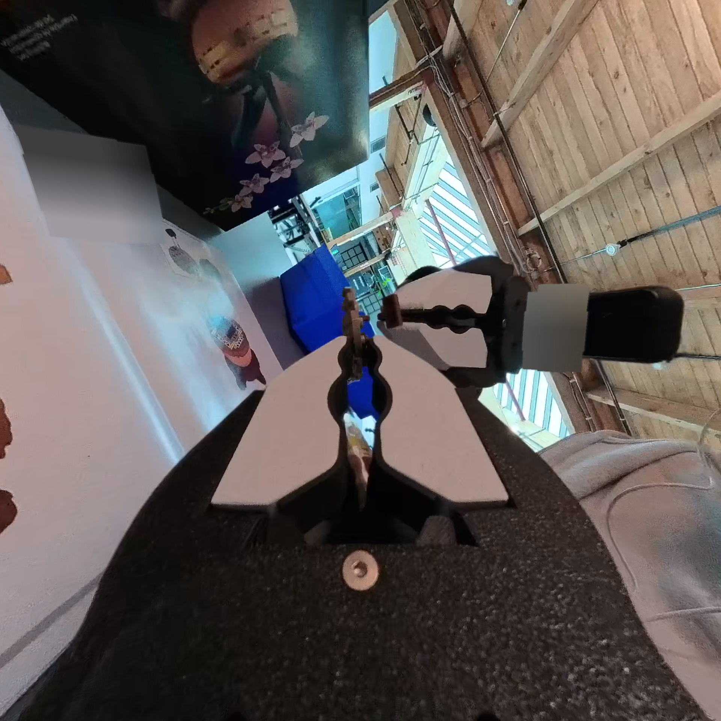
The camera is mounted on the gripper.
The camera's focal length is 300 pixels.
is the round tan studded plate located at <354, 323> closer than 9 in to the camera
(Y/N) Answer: Y
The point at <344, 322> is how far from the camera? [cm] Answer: 14.3 cm
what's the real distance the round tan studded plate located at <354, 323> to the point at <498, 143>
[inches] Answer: 209.2 in
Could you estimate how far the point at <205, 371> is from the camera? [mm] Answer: 188 mm
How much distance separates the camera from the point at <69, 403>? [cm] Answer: 9.7 cm
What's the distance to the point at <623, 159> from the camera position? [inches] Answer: 95.8 in
